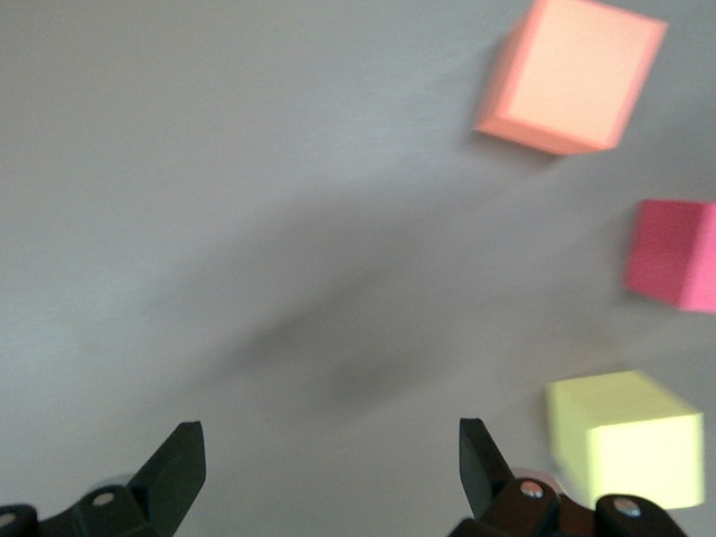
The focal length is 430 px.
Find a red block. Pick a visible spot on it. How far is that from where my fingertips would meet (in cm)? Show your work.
Where the fingertips would meet: at (332, 427), depth ≈ 16.4 cm
Red block: at (672, 255), depth ≈ 25.0 cm
Forward = object depth - fingertip depth = 25.0 - 16.4 = 8.6 cm
Right of the fingertips ≈ 19.3 cm
Down from the fingertips ≈ -6.8 cm
Distance = √(forward² + right² + down²) = √(8.6² + 19.3² + (-6.8)²) = 22.2 cm
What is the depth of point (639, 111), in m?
0.275
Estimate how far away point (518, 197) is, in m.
0.288
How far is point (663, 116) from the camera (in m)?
0.276
